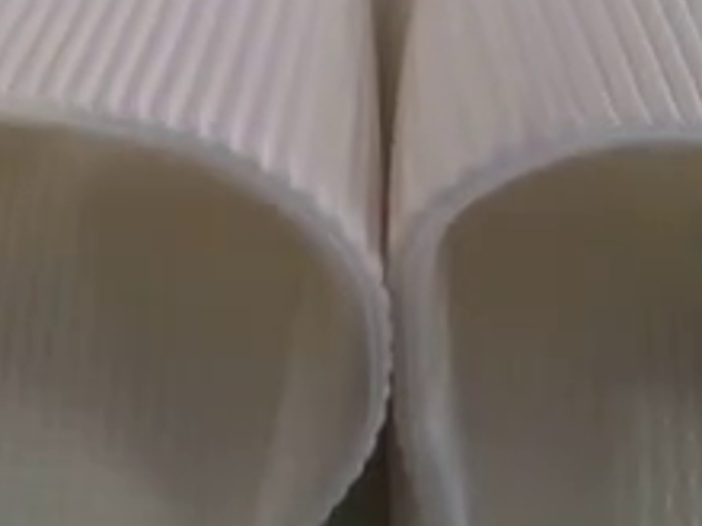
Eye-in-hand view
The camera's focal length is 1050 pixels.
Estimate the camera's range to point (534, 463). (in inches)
6.7 in
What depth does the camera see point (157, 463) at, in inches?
6.8 in
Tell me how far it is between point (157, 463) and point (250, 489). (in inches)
0.6 in
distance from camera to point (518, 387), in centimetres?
17.4 cm
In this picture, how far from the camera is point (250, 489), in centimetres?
17.4 cm
